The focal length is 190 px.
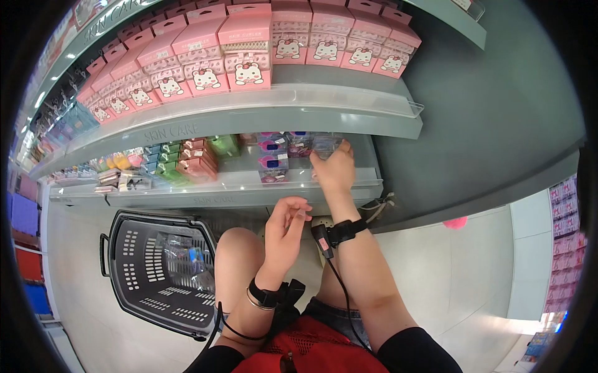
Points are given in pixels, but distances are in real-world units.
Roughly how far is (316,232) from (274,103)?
25.4 cm

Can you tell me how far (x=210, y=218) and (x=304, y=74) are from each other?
77.5 cm

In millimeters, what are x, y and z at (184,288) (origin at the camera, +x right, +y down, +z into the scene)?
(-541, 456, 693)

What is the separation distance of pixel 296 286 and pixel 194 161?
351 millimetres

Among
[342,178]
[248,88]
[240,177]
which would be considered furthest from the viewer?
[240,177]

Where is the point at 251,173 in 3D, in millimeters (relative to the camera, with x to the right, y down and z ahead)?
(-129, -45, 494)

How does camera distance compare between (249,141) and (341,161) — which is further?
(249,141)

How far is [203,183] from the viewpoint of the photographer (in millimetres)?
493

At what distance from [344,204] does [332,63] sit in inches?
11.43

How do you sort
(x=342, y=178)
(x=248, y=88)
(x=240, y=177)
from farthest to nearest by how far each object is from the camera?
(x=240, y=177), (x=342, y=178), (x=248, y=88)

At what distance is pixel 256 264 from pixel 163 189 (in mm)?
386

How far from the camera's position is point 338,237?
13.82 inches

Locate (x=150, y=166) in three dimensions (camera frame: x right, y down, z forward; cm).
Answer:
(-38.4, -6.4, 37.8)

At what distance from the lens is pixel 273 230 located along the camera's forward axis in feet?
0.989

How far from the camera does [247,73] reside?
255mm

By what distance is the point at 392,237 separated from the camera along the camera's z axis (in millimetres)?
975

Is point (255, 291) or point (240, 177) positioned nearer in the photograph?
point (255, 291)

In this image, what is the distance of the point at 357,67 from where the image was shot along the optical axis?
12.96 inches

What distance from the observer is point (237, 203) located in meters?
0.530

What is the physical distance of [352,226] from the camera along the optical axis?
0.332 meters

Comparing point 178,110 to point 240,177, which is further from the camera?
point 240,177

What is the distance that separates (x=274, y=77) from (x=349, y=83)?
0.518ft

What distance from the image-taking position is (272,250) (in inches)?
11.83
